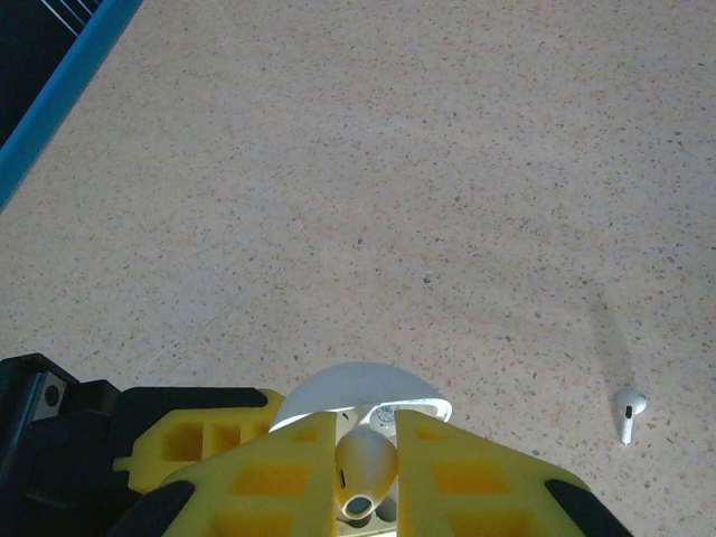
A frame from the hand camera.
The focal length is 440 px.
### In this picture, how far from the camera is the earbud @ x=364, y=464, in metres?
Around 0.089 metres.

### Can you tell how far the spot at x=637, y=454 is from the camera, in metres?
The spot at x=637, y=454 sits about 0.264 metres away.

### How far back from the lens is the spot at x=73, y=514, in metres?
It's roughly 0.109 metres from the lens.

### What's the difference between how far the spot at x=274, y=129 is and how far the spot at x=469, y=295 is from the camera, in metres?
I'd say 0.101 metres.

